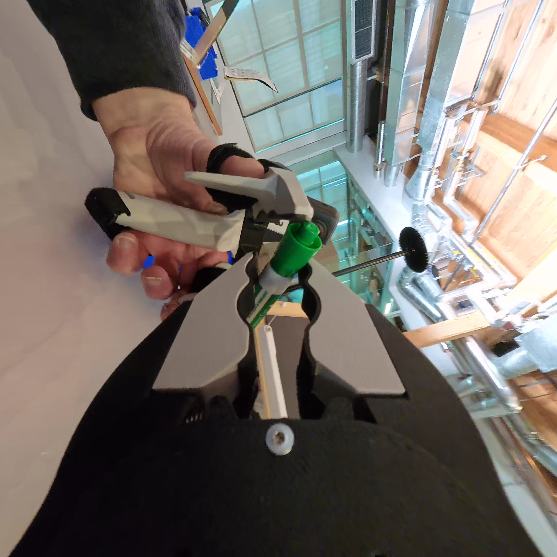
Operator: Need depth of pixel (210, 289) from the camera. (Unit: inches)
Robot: 3.9 in
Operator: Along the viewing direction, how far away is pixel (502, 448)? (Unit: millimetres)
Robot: 3300 mm
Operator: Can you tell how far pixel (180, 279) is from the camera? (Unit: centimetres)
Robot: 19.9 cm
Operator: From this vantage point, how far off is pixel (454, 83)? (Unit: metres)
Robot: 2.261 m
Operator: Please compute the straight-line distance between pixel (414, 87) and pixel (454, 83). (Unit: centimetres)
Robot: 72.0 cm
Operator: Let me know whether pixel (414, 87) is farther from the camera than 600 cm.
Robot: no
